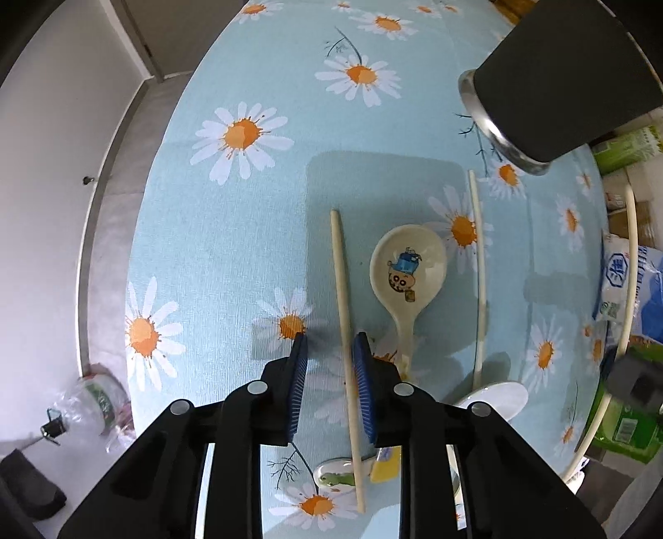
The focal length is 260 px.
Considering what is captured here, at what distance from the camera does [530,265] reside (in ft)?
0.499

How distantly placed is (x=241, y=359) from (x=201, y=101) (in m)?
0.168

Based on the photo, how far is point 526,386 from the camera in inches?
5.81

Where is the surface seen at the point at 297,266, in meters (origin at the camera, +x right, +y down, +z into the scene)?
(-0.018, -0.006, 0.130)

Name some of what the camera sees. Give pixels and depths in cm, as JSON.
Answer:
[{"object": "green frog", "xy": [336, 477], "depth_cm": 12.3}, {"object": "white chopstick", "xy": [482, 265], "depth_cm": 14.5}, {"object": "pale wooden chopstick", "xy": [344, 315], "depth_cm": 13.2}, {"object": "cream ceramic spoon", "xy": [408, 265], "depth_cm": 13.4}]

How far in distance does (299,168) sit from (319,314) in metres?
0.080

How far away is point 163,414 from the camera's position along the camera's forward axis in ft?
0.192

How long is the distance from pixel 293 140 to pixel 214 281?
0.301ft

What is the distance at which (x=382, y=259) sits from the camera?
127mm

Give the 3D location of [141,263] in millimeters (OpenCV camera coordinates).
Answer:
(-112, -9, 119)

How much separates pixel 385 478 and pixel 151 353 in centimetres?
15.9

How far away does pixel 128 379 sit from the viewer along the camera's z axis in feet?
0.369

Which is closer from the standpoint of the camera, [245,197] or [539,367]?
[245,197]

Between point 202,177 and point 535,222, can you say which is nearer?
point 202,177

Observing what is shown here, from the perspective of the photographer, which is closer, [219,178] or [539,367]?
[219,178]

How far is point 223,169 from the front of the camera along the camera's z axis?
0.127 m

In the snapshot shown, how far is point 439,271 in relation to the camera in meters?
0.130

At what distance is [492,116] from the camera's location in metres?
0.142
